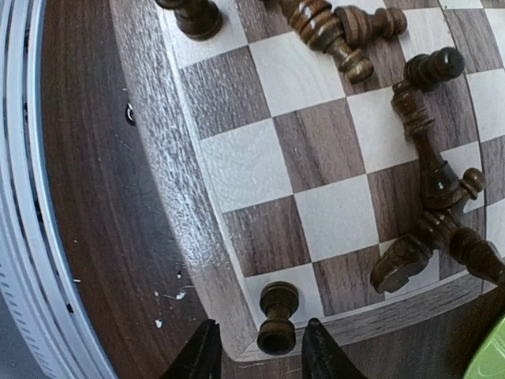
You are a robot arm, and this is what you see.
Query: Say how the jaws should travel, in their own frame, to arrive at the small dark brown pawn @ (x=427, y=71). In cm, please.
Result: Move the gripper 5.7 cm to the right, 9.4 cm up and 2.1 cm forward.
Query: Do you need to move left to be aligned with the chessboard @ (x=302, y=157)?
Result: no
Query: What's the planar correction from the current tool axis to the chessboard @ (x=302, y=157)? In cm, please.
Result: To line the gripper up with the chessboard @ (x=302, y=157) in its own frame, it should move 1.6 cm to the right and 5.7 cm up.
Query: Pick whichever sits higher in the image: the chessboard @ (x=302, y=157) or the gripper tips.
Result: In the image, the chessboard @ (x=302, y=157) appears higher than the gripper tips.
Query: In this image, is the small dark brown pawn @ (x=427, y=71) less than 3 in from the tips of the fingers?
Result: no
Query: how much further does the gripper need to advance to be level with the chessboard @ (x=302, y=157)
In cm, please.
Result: Something like 3.3 cm.
